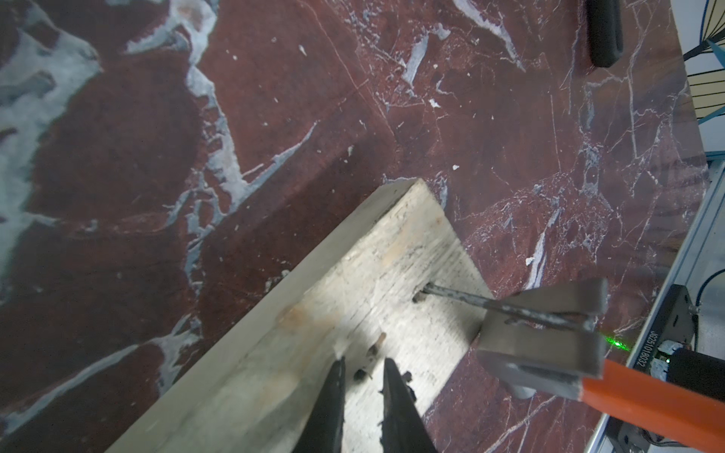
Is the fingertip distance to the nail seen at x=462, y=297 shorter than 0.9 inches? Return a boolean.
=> False
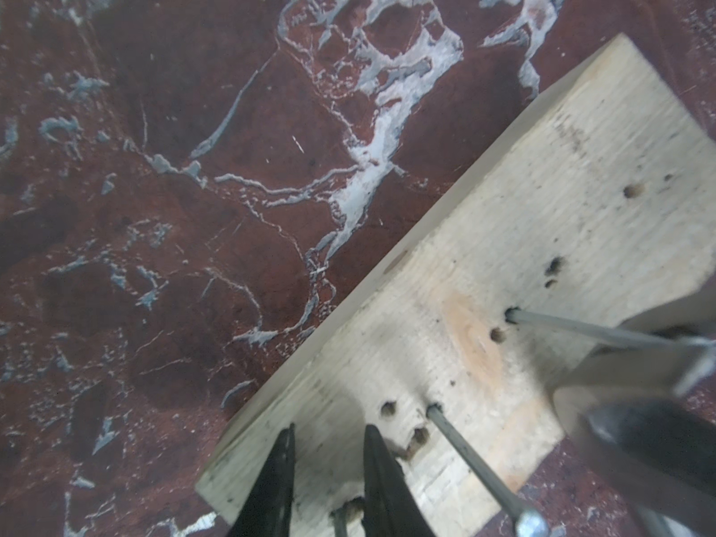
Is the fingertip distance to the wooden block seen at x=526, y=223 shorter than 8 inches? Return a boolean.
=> True
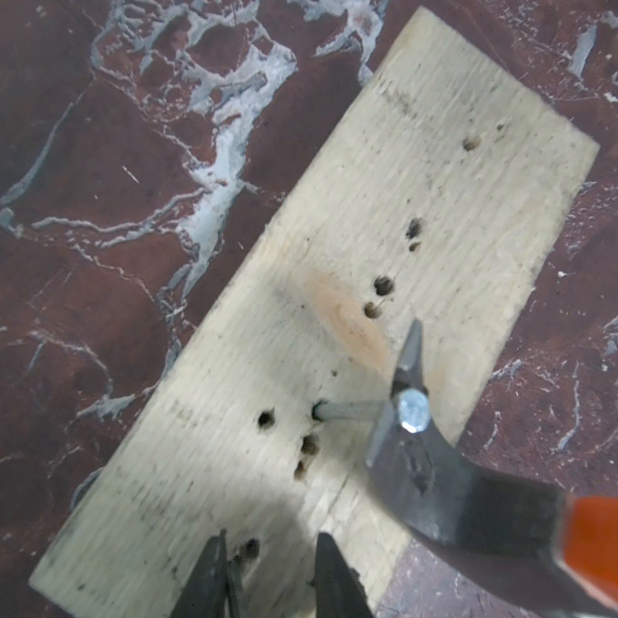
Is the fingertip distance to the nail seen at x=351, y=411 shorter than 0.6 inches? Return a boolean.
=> False
